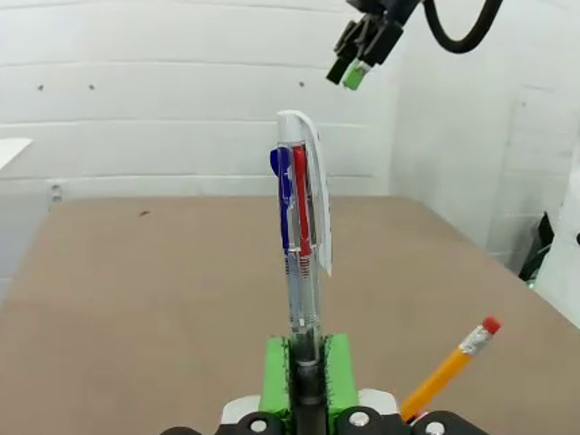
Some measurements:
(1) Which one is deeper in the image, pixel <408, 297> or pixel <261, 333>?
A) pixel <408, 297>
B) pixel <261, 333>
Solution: A) pixel <408, 297>
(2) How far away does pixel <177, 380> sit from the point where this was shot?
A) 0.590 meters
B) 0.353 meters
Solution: B) 0.353 meters
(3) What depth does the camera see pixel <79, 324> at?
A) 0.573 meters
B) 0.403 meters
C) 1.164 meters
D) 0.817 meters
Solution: B) 0.403 meters
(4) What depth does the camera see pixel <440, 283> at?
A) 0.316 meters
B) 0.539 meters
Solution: B) 0.539 meters
